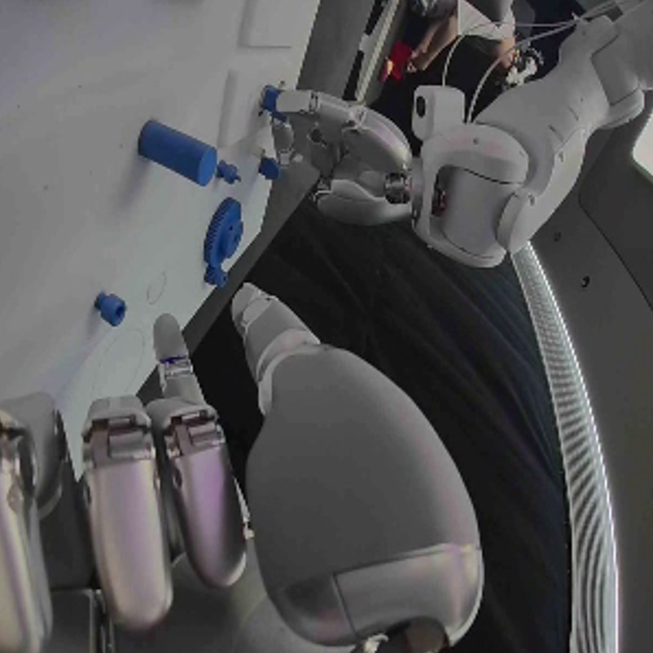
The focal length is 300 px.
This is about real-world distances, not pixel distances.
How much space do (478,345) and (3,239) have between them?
5.123ft

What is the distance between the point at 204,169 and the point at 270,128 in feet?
0.746

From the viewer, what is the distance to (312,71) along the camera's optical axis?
1.222 ft

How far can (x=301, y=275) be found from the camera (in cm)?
102.3

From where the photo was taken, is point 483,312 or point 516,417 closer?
point 516,417

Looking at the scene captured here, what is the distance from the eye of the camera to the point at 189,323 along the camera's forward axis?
322 millimetres

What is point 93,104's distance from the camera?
79 millimetres

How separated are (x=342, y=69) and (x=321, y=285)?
59.9 centimetres

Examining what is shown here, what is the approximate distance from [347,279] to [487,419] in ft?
2.339

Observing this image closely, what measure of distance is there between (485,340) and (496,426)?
1.423ft

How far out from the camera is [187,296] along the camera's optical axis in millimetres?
277

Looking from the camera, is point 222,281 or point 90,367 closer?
point 90,367

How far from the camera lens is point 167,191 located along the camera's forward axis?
16.0cm

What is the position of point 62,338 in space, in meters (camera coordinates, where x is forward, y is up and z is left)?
(0.105, -0.001, 0.127)

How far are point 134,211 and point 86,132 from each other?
0.054 meters

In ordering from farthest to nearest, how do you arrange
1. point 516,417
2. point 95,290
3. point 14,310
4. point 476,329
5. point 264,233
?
point 476,329 > point 516,417 > point 264,233 > point 95,290 > point 14,310

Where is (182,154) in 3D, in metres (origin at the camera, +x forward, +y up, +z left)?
(0.114, 0.064, 0.061)

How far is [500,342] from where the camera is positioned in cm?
151.1

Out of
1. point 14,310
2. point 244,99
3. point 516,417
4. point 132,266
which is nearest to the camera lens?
point 14,310

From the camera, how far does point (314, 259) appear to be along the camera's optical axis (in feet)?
3.636

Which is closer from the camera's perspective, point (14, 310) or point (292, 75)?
point (14, 310)

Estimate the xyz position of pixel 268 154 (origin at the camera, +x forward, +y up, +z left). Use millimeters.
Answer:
(338, 170, 64)

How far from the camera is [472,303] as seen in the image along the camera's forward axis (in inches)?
62.65
